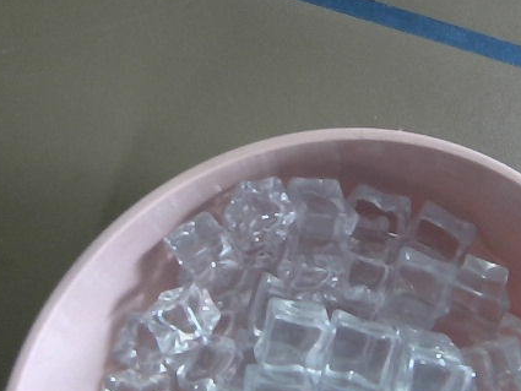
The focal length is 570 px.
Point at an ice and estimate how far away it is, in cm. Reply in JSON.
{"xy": [363, 349], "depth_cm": 20.6}
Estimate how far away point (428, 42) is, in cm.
27.1
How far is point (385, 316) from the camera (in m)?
0.214
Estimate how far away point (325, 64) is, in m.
0.265
